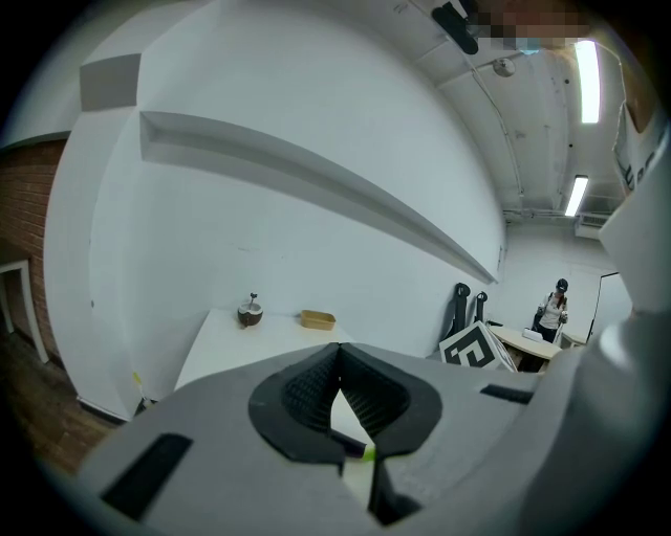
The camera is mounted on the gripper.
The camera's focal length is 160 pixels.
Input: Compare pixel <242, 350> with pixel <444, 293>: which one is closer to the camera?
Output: pixel <242, 350>
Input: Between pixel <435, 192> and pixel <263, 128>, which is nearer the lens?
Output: pixel <263, 128>
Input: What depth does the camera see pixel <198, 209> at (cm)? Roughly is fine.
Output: 53
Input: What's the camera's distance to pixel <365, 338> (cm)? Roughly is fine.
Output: 108
